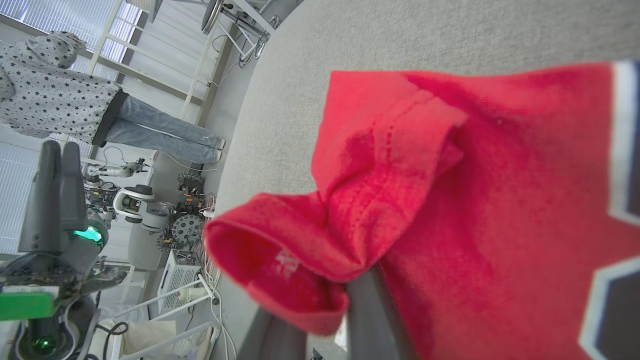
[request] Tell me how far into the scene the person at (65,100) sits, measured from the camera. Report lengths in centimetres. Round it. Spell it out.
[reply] one hundred sixty-one centimetres
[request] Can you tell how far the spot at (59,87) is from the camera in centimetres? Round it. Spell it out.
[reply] one hundred fifty-nine centimetres
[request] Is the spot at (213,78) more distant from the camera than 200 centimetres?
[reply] yes
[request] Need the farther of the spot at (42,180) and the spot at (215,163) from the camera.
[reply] the spot at (215,163)
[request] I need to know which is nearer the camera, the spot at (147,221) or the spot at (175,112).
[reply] the spot at (147,221)
